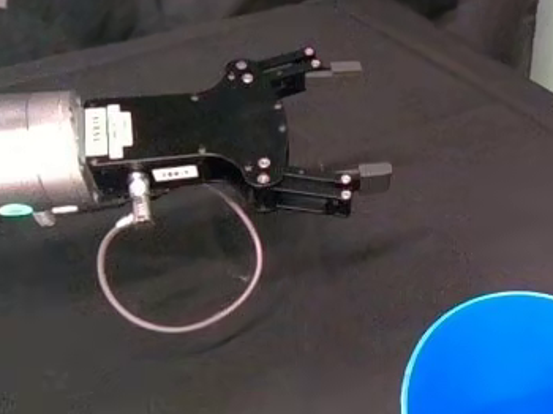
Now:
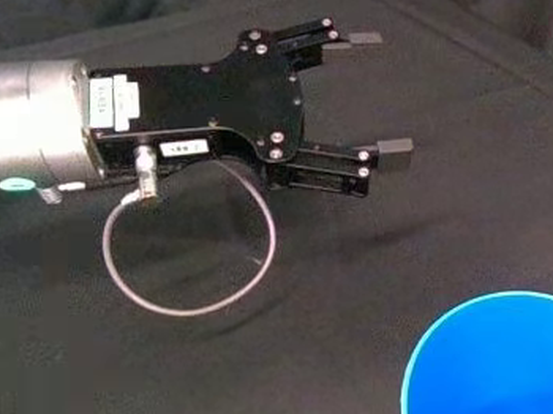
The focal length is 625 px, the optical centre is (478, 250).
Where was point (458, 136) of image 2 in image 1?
[436, 154]
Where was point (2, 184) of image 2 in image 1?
[1, 209]
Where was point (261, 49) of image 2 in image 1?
[247, 78]
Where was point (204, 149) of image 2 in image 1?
[194, 174]
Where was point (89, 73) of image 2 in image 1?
[84, 103]
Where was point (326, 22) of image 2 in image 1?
[308, 52]
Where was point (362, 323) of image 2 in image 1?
[346, 335]
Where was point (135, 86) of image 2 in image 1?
[127, 115]
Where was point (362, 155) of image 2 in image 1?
[345, 179]
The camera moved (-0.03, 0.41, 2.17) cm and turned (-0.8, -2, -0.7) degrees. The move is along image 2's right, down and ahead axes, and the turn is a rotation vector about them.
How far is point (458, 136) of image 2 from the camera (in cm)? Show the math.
Match in image 1: (436, 154)
Lens distortion: small
Corrected for the turn = (436, 154) rotated by (0.8, 2, 0.7) degrees = (459, 145)
Parallax in y = 145 − 136 = 9 px, too small to triangulate
Depth by eye ≈ 52.0 cm
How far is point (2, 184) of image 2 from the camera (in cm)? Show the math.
Match in image 1: (1, 209)
Lens distortion: too large to triangulate
Depth by eye ≈ 28.1 cm
